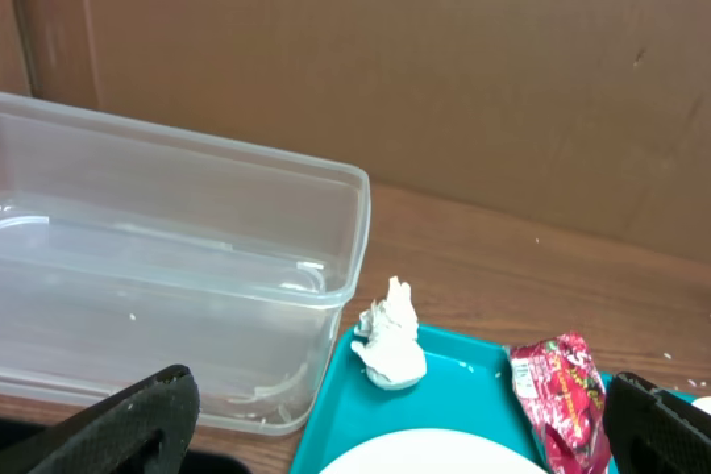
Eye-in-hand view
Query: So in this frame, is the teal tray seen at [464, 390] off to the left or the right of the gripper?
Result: right
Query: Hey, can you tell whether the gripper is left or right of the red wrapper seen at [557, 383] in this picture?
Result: left
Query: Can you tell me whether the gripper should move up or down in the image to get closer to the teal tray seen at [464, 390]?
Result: down
